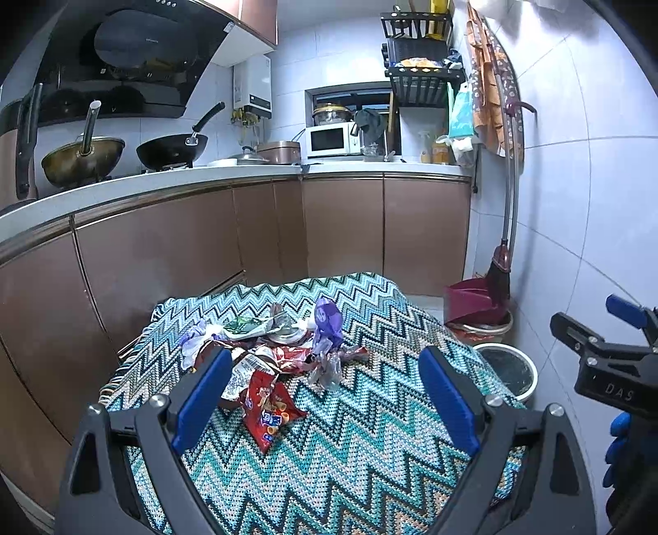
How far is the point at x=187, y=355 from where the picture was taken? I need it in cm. It's 36.8 centimetres away.
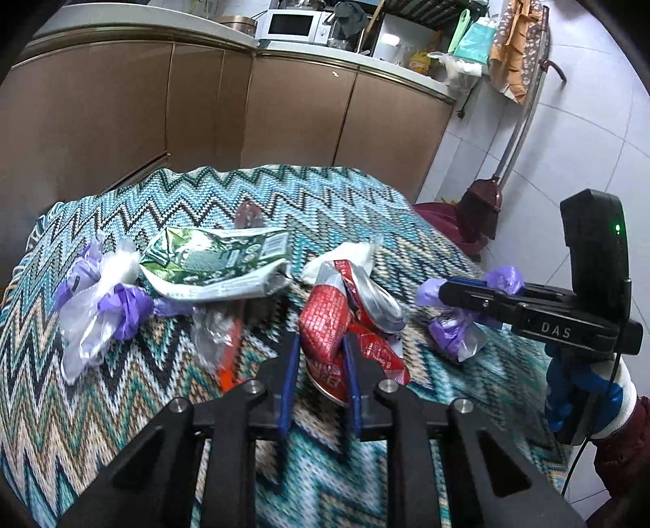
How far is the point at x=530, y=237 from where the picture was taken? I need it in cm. It's 56.1 centimetres away.
